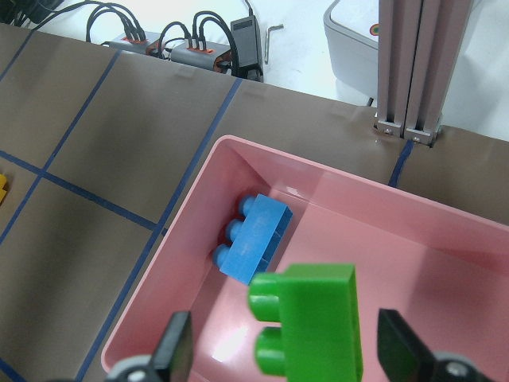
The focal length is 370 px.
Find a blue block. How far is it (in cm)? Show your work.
Pixel: (255, 236)
Edge pixels: (232, 276), (271, 198)
Size in pixels = √((271 − 232)² + (276 − 198)²) = 87 px
Physical size ≈ 9.3 cm
Distance from the camera = focal length × physical size ÷ size in pixels = 370 × 9.3 ÷ 87 = 39.6 cm
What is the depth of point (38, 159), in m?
0.586
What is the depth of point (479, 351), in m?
0.330
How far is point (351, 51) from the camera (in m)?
0.473
